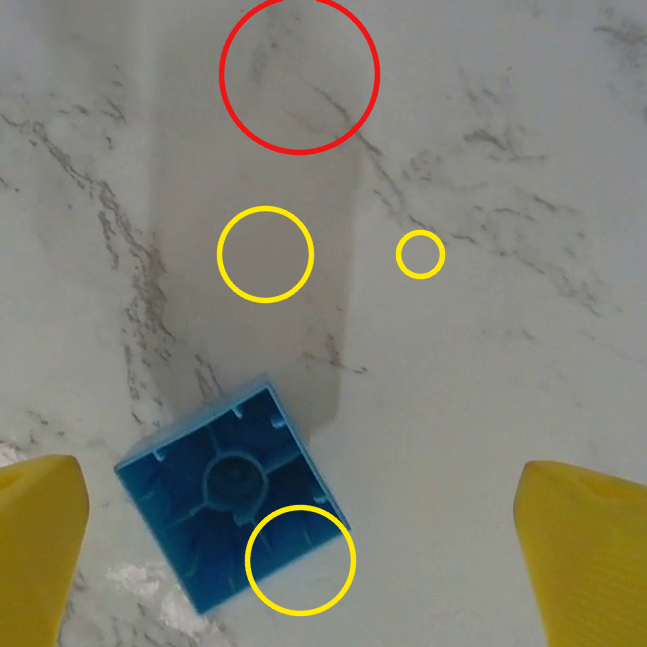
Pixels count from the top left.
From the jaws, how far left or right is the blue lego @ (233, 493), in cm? Left: 1.3 centimetres.
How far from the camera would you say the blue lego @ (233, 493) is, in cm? 10.2 centimetres.
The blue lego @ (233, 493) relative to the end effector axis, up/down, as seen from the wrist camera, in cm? Down: 0.7 centimetres.
